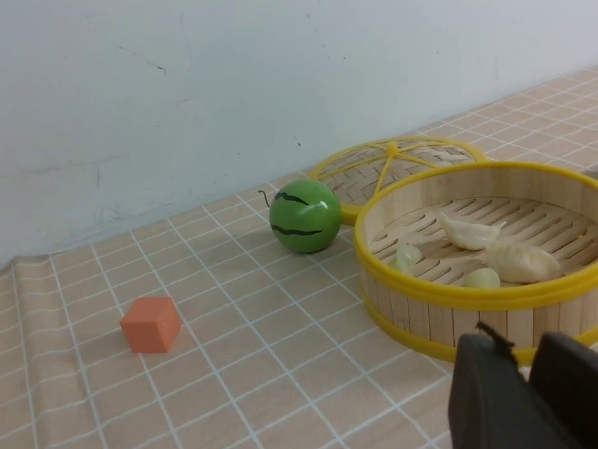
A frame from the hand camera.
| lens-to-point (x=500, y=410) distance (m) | 0.088 |
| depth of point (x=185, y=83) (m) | 0.702 |
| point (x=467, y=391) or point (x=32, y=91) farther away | point (x=32, y=91) |
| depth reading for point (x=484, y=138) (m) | 0.790 |
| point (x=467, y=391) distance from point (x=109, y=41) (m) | 0.641 |
